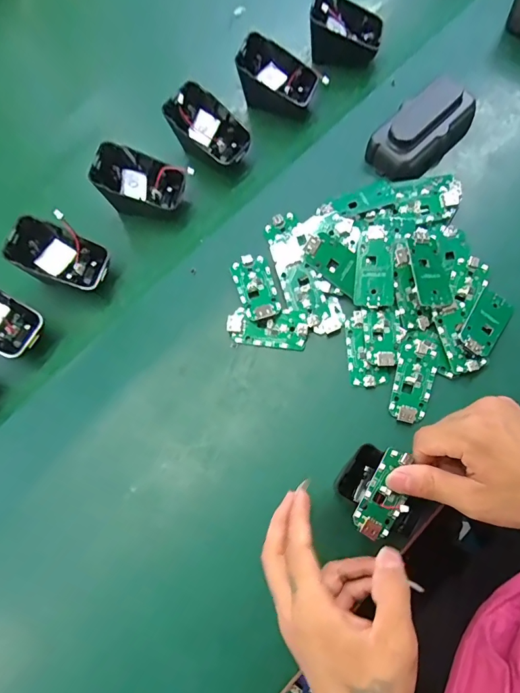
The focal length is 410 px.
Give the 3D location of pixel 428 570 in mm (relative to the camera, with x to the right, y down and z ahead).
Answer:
(215, 285, 447)

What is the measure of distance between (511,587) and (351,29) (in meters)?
0.574

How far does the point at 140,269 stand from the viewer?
420 mm

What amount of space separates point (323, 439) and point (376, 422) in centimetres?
4.4

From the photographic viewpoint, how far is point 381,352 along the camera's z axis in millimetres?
330

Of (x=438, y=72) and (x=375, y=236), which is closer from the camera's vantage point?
(x=375, y=236)

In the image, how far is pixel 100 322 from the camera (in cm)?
40.2

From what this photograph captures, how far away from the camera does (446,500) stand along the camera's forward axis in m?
0.239

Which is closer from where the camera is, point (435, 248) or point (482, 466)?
point (482, 466)

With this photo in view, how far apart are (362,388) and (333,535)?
4.68 inches

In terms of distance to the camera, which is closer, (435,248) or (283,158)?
(435,248)

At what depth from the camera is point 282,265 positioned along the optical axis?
0.370m

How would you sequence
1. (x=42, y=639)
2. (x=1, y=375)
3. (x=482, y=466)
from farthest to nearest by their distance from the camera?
(x=1, y=375), (x=42, y=639), (x=482, y=466)

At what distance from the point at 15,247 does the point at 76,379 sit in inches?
4.33

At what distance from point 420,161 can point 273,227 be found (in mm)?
143

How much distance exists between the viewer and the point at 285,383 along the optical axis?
336 mm

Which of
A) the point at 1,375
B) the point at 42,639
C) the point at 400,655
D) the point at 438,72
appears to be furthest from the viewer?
the point at 438,72

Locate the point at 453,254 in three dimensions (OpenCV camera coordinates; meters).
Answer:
(0.170, -0.075, 0.358)

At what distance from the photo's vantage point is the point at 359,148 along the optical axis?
1.377 feet

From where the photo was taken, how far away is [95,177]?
40.5 centimetres

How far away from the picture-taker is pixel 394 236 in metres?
0.361

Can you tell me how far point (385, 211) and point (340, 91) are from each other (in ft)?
0.522

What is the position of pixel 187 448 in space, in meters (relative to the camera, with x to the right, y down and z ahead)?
(-0.052, 0.083, 0.325)
